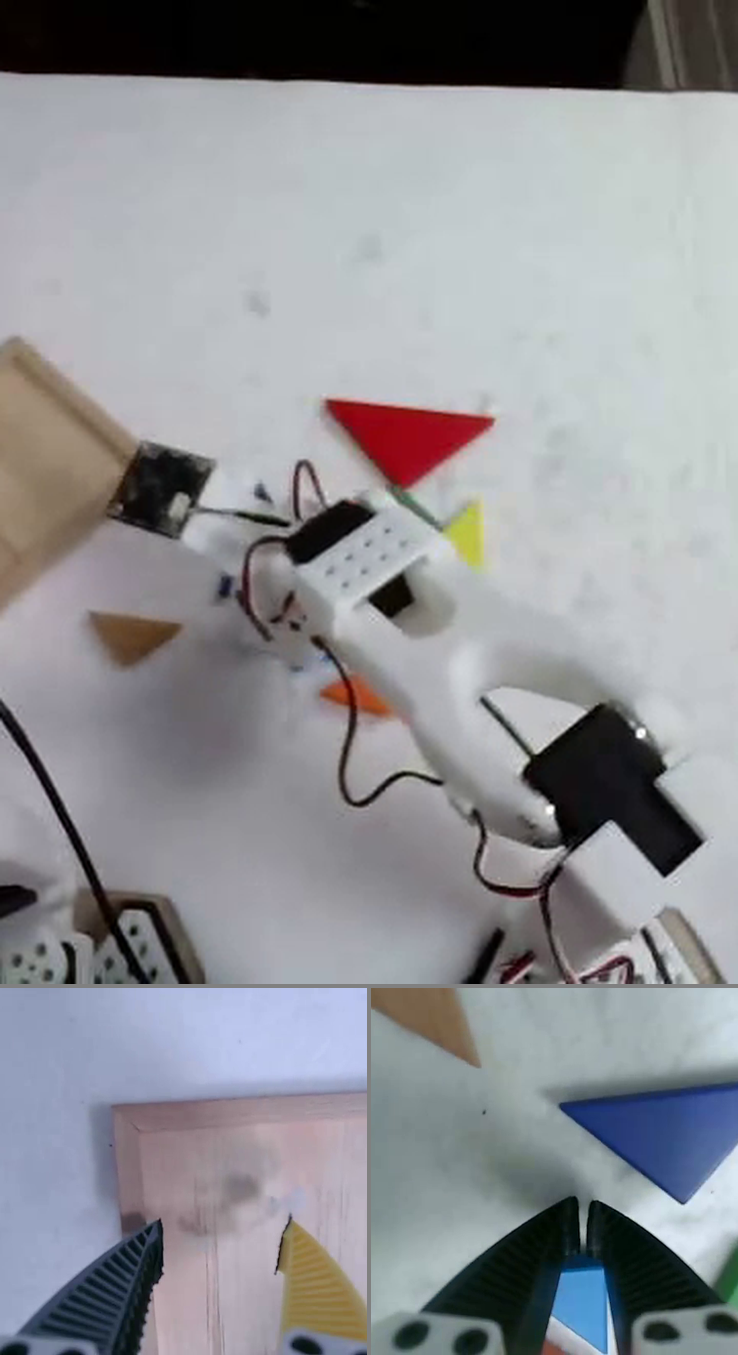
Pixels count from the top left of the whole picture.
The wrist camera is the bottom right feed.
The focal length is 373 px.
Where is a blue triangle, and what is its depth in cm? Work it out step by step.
Position in the image: (679, 1127)
Edges: (674, 1088), (686, 1202)
Span in pixels = √((686 − 674)² + (1202 − 1088)²) = 115 px
Actual span ≈ 3.6 cm
Depth = focal length × actual span / span in pixels = 373 × 3.6 / 115 = 11.7 cm
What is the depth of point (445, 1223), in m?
0.119
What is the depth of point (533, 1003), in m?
0.104
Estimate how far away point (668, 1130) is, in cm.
11.3
